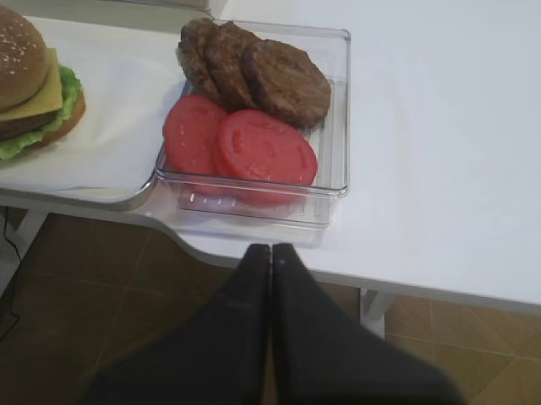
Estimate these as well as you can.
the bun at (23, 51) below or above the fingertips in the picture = above
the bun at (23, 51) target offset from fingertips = left: 19 cm, up: 6 cm, forward: 24 cm
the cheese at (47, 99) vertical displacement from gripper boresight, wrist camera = up: 2 cm
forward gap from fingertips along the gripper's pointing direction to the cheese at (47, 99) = 24 cm
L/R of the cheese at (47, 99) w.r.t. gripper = left
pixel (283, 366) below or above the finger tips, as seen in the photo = below
